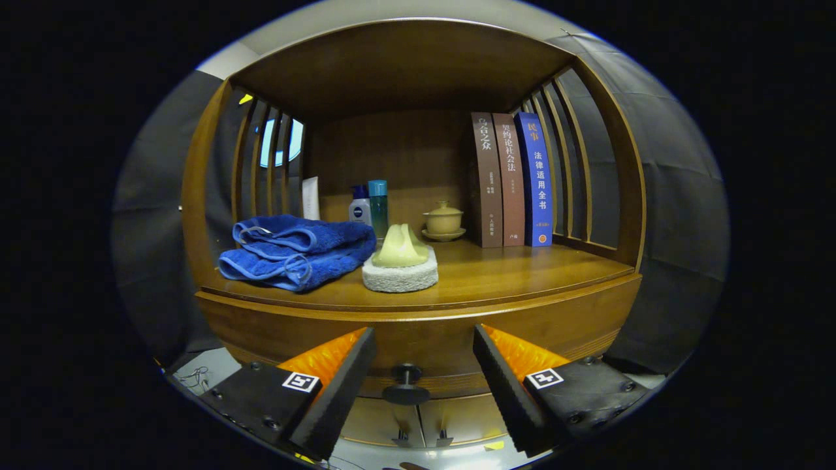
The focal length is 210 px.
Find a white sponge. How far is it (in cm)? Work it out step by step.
Pixel: (413, 278)
Edge pixels: (363, 279), (437, 265)
Span in pixels = sqrt((437 - 363)**2 + (279 - 265)**2) = 75 px
Real span ~ 7.0 cm
Distance = focal length * real span / span in pixels = 210 * 7.0 / 75 = 19.6 cm
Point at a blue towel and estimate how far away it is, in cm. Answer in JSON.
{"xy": [317, 253], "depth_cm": 21.6}
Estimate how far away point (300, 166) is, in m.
0.426
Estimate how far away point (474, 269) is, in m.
0.237
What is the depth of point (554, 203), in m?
0.319
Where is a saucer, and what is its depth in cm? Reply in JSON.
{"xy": [442, 237], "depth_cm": 40.4}
